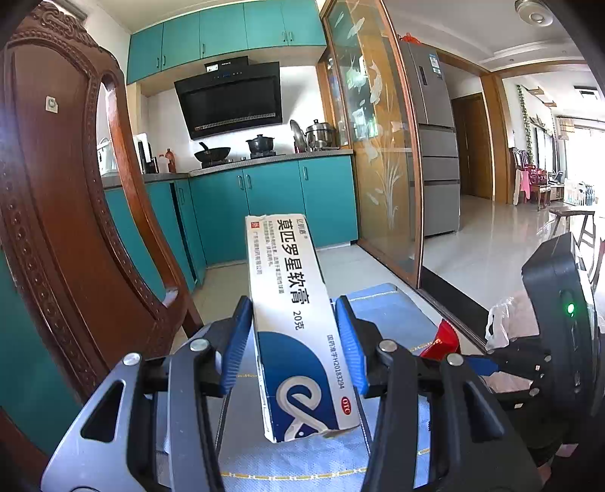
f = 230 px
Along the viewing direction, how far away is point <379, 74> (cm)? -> roughly 99.7 cm
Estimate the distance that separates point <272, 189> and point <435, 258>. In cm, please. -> roughly 129.3 cm
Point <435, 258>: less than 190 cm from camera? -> yes
